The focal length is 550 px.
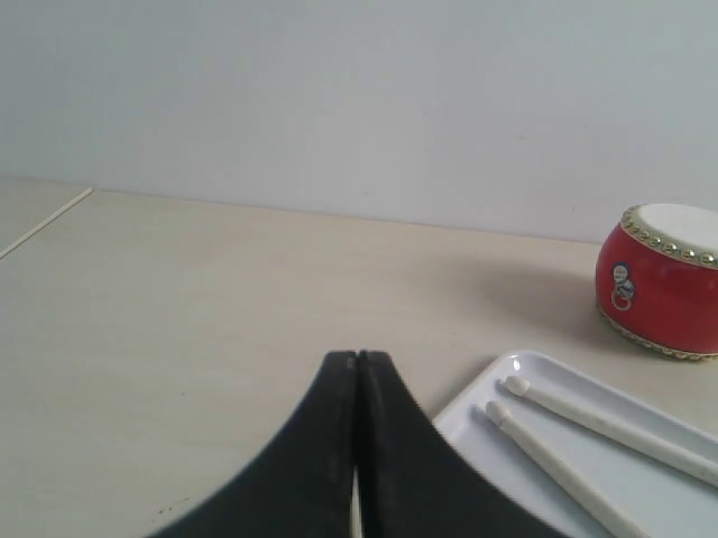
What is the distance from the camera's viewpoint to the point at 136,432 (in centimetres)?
36.9

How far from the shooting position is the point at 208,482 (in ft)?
1.114

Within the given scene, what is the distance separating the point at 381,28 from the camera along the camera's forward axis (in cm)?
59.5

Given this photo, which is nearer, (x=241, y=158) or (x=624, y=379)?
(x=624, y=379)

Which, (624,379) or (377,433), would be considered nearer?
(377,433)

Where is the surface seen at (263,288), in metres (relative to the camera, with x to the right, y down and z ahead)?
(-0.091, 0.043, 0.536)

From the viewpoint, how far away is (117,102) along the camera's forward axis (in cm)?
65.8

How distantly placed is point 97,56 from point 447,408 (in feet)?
1.783

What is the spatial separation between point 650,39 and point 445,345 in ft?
1.279

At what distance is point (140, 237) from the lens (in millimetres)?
611

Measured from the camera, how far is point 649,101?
2.000ft

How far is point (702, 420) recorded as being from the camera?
0.424 metres

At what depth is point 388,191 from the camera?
684 millimetres

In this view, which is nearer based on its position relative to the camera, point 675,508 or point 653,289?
point 675,508

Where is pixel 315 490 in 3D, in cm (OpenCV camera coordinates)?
(-0.5, 3.0, 6.7)

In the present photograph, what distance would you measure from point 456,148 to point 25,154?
0.536m

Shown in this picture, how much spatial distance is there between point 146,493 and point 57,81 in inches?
20.44

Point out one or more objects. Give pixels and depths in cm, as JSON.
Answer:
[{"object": "red drum", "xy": [662, 280], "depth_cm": 46.1}, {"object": "plain grey wall", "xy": [337, 90], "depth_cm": 63.0}, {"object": "white tray", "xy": [644, 489], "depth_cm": 35.9}, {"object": "pale wooden tabletop", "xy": [226, 291], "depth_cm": 52.7}]
